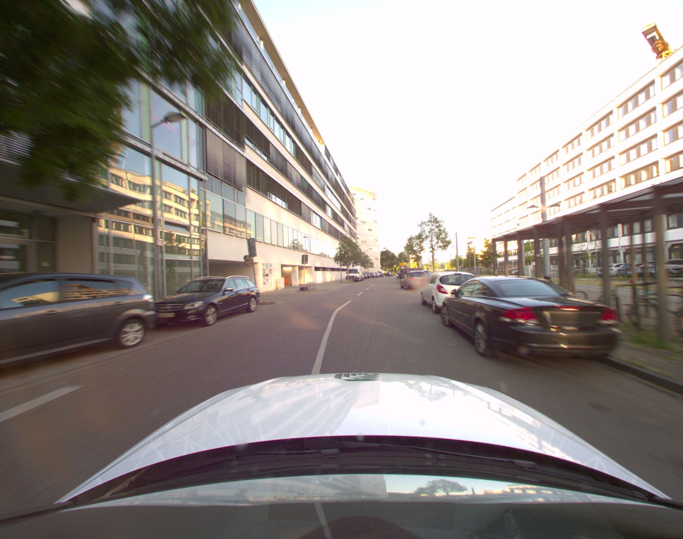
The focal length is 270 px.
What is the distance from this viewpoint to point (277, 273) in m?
25.6

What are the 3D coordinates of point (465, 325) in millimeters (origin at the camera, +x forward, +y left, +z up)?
(5663, -2619, -1172)

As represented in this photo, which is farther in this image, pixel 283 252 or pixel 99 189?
pixel 283 252

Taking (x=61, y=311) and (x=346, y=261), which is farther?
(x=346, y=261)

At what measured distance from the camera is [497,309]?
4.24 m

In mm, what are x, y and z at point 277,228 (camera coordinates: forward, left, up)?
(26347, 6014, 3844)

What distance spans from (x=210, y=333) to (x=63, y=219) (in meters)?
7.86

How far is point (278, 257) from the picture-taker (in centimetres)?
2580

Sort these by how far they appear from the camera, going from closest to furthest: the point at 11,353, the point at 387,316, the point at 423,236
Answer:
1. the point at 11,353
2. the point at 387,316
3. the point at 423,236

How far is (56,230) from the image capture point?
1028cm

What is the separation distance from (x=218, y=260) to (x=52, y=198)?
9.01 metres

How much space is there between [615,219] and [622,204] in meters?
2.11

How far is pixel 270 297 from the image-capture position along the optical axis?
17.5 m

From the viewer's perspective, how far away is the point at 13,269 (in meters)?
10.7

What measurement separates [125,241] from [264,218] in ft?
38.2

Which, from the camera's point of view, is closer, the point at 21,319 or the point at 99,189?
the point at 21,319

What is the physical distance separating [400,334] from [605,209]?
206 inches

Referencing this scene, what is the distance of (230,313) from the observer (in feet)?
30.7

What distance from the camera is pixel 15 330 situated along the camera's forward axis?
427 cm

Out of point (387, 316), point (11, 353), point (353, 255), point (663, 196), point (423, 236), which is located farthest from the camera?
point (353, 255)

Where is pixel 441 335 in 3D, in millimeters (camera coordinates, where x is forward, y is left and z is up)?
(6481, -2408, -1558)

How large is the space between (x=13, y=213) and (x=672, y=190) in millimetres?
16779

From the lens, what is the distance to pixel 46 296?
18.4 feet
